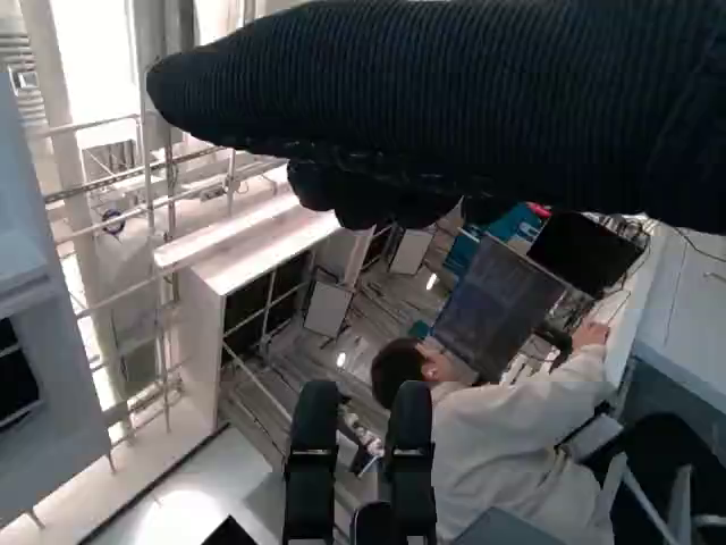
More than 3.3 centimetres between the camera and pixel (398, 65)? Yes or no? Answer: yes
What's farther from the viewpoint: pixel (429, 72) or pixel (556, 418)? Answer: pixel (556, 418)
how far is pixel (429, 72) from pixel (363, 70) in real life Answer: 0.9 centimetres
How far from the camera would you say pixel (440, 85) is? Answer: 6.1 centimetres
